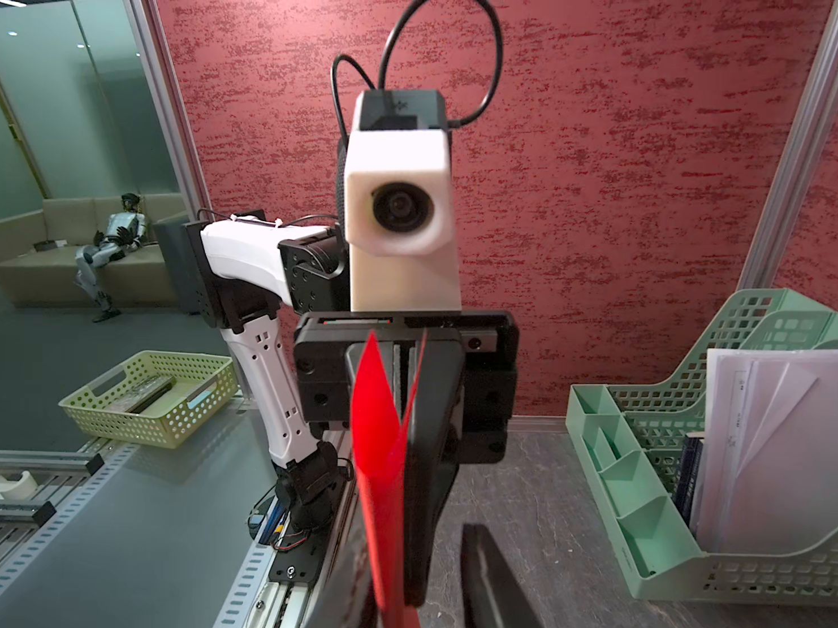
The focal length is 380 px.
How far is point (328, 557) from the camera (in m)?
0.573
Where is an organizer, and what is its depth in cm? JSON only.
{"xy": [205, 385], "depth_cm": 81.3}
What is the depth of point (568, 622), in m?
0.483
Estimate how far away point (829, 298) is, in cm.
56.5
